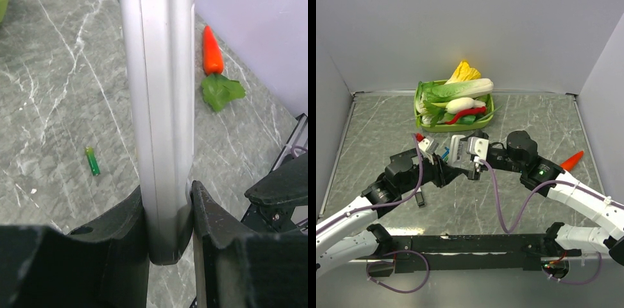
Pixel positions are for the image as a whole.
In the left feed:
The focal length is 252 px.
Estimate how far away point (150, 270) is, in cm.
33.9
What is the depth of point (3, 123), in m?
0.328
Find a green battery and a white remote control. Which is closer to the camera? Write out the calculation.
Green battery: at (93, 161), depth ≈ 35.7 cm
White remote control: at (159, 115), depth ≈ 8.0 cm
Depths: 8.0 < 35.7
Closer to the camera: white remote control
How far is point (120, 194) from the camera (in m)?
0.364
